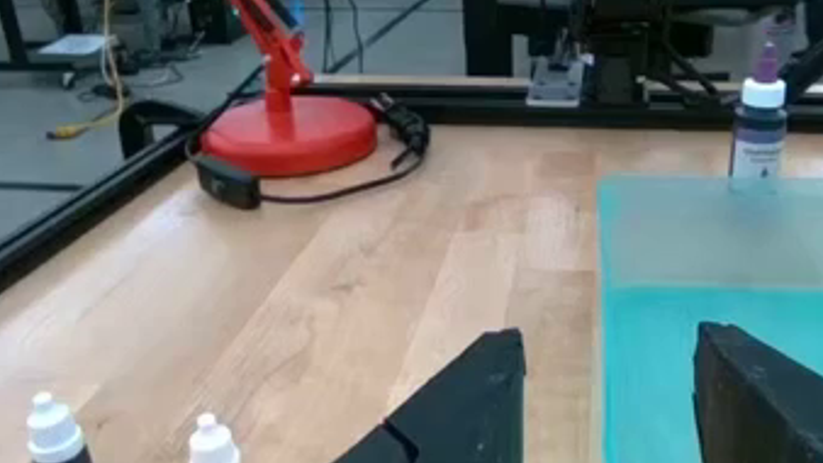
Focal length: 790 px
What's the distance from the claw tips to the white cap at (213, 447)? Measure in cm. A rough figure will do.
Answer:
22
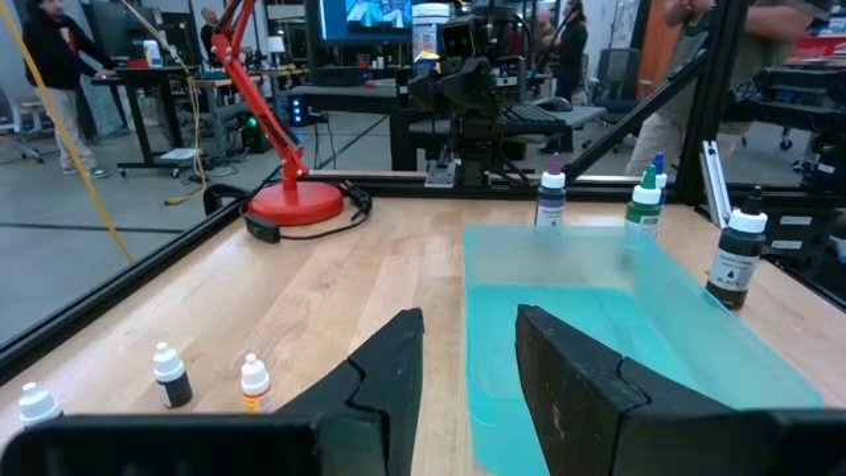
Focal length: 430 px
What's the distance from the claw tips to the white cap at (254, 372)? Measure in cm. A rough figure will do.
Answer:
22
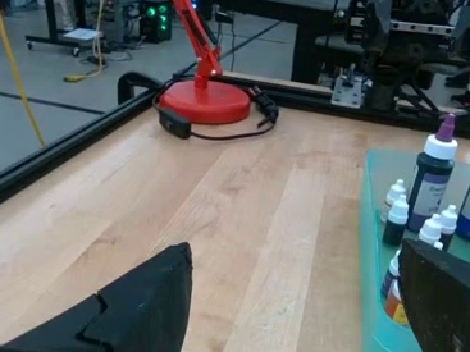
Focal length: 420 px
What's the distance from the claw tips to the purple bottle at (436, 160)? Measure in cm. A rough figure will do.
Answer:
30
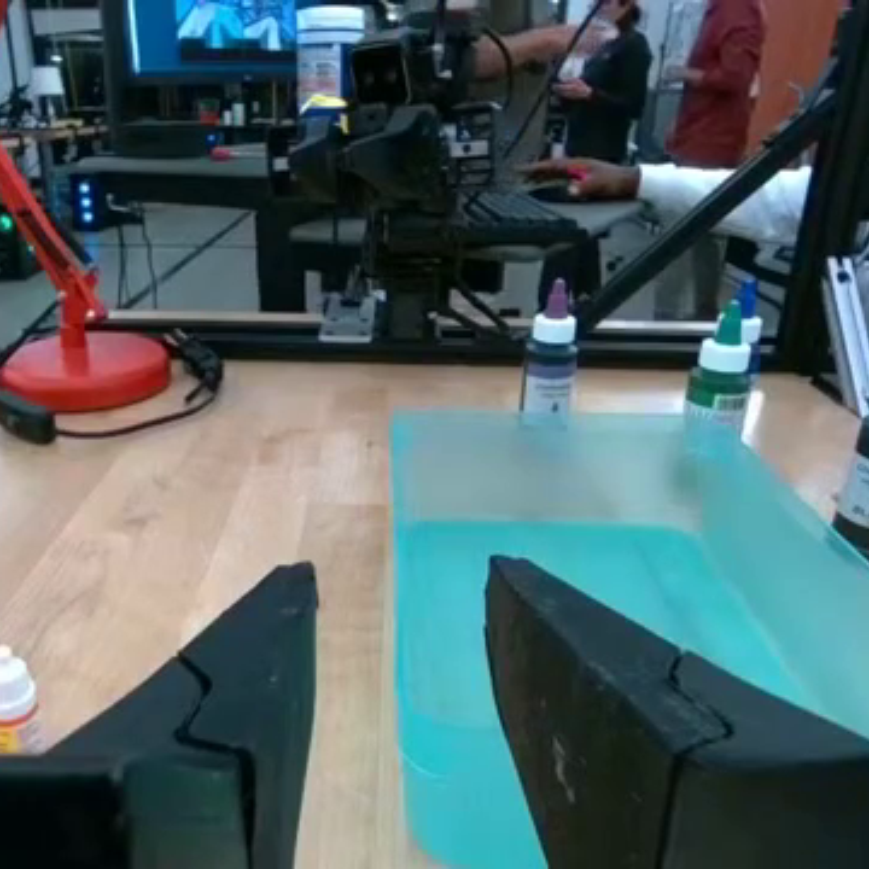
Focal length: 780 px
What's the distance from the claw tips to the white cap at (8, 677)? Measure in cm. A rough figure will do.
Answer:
22
